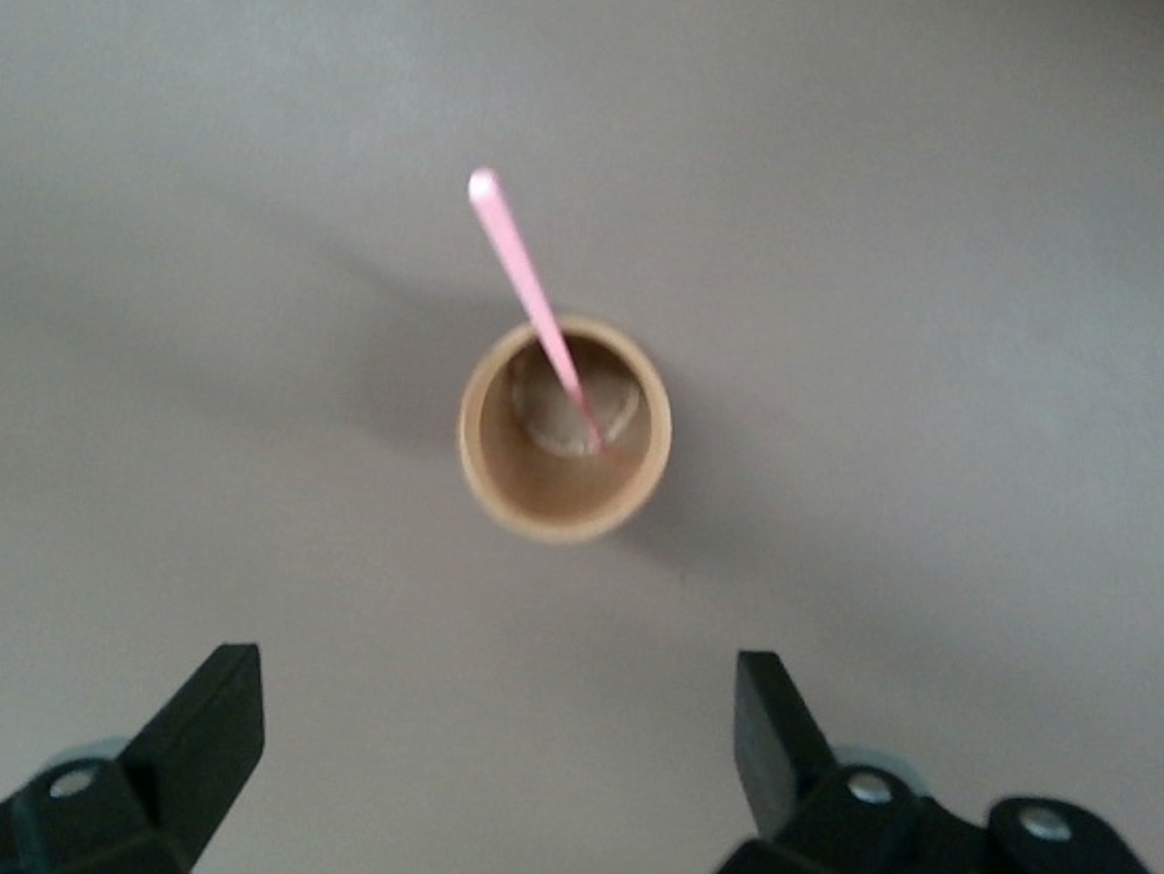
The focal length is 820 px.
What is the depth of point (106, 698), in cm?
46.6
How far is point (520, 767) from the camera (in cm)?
45.6
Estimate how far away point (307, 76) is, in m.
0.413
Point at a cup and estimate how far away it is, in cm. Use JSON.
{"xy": [538, 475], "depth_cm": 38.0}
